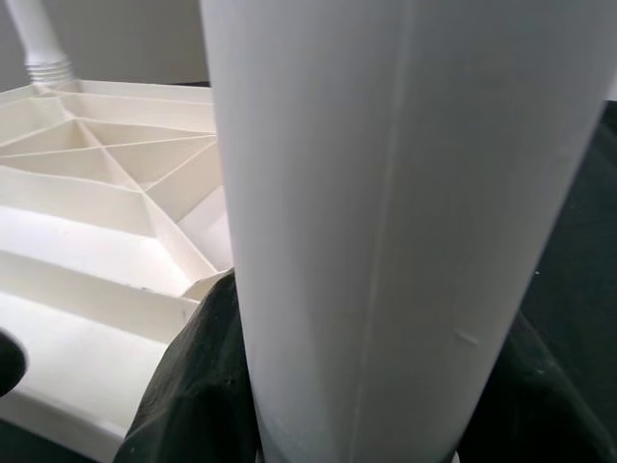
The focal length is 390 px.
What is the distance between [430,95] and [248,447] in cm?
5.6

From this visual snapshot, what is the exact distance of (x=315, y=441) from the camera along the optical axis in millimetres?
57

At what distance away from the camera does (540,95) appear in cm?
4.2

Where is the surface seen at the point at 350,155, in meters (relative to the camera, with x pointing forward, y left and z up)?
(0.045, -0.005, 0.008)

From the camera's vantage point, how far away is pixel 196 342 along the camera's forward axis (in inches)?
2.42

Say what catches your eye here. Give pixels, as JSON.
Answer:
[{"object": "leg", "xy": [386, 222]}]

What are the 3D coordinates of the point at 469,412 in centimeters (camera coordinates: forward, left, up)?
(5.8, -2.4, -2.8)

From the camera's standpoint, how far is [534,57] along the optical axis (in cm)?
3.9

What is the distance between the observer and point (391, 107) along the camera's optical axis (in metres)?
0.042

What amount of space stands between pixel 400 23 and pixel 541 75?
0.052ft

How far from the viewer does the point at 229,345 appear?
61 mm

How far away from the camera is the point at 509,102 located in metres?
0.041

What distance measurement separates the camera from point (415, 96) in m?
0.041

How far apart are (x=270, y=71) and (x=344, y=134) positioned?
1.1 centimetres
